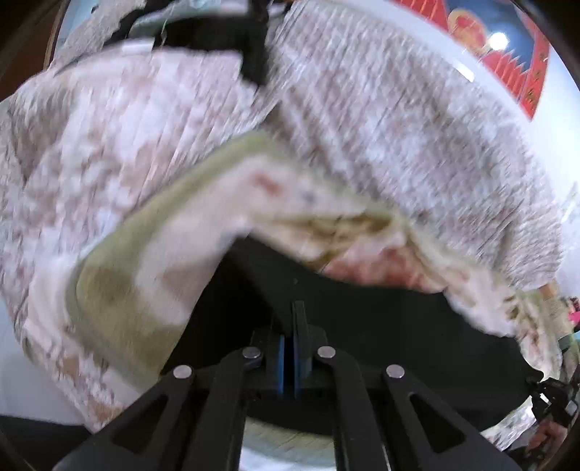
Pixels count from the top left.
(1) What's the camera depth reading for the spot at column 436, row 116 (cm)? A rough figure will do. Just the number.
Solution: 38
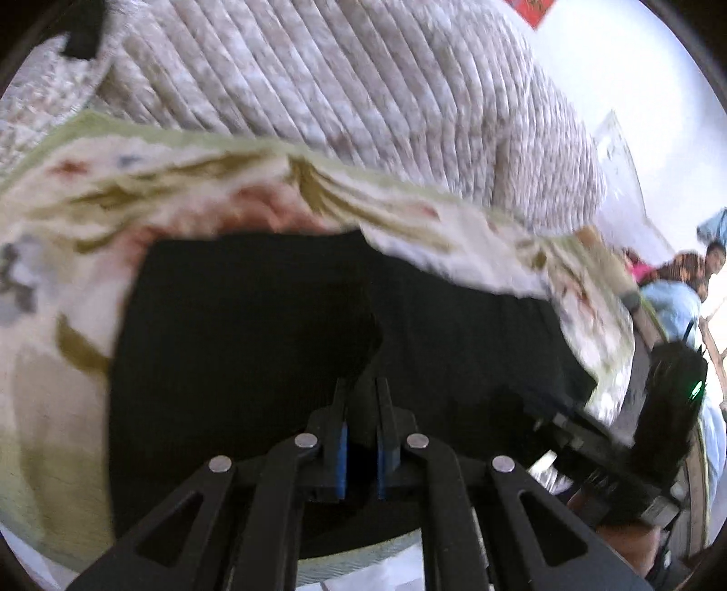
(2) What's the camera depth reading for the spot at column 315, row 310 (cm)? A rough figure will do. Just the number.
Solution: 17
